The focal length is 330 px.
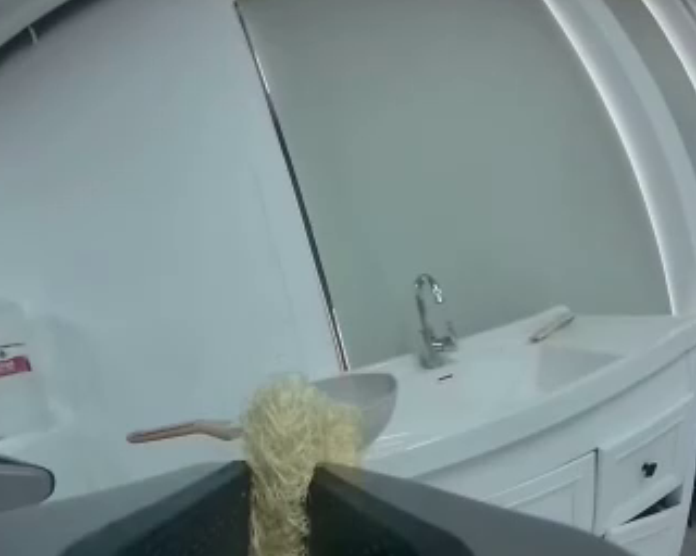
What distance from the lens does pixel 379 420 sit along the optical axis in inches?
19.74

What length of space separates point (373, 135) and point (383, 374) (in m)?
0.900

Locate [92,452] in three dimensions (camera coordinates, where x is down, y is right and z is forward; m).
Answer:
(0.617, -0.864, 0.834)

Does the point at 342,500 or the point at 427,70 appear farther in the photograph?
the point at 427,70

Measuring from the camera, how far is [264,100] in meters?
1.018

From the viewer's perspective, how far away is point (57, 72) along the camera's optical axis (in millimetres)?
951

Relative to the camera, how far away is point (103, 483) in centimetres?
82.6

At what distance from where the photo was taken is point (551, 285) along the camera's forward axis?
122.5 cm

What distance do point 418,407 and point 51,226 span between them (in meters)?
1.338

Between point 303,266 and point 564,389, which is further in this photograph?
point 303,266

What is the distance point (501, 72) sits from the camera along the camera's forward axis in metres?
1.321

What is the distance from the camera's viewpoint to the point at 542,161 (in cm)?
128.7

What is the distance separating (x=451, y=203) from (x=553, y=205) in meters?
0.460

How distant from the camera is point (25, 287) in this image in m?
0.861

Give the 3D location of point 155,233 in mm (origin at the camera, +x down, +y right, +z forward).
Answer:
(-151, -612, 936)

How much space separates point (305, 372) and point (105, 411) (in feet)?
2.307

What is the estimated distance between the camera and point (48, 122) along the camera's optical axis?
3.043 ft

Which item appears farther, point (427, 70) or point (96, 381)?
point (427, 70)

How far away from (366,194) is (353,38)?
2.370ft

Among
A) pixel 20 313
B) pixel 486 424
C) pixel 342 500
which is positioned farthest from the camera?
pixel 20 313

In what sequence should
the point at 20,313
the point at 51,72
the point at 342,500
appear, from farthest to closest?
1. the point at 51,72
2. the point at 20,313
3. the point at 342,500

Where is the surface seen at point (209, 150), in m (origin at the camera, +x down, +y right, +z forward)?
(-0.427, -0.440, 0.981)

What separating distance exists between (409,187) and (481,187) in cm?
28.6
